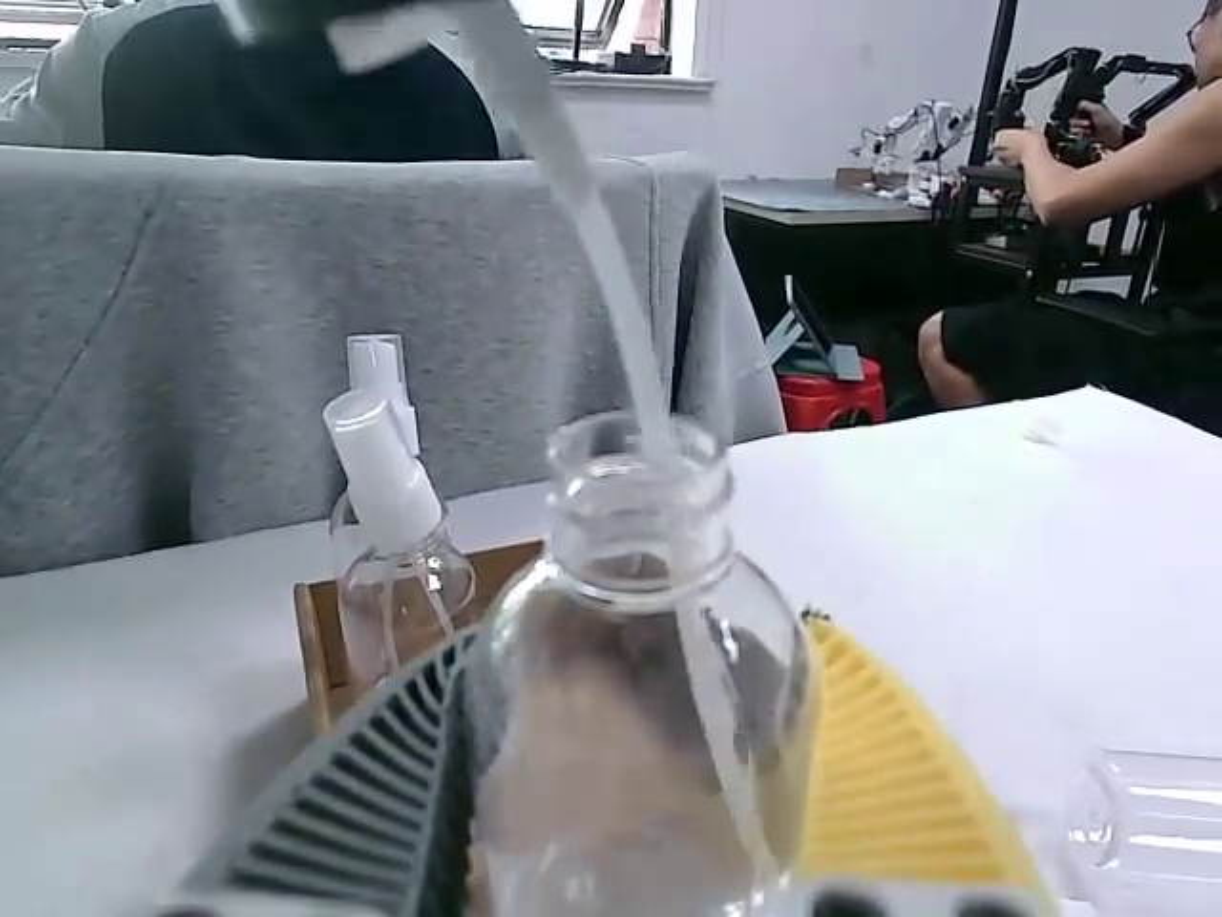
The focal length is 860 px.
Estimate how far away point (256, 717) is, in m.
0.379
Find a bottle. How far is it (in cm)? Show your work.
Location: (638, 686)
Edges: (468, 665), (814, 665)
Span in the image = 814 - 468 = 346 px
Actual span ≈ 4.1 cm
Depth = focal length * actual span / span in the image = 860 * 4.1 / 346 = 10.2 cm
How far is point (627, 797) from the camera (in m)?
0.095
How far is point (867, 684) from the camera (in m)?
0.101
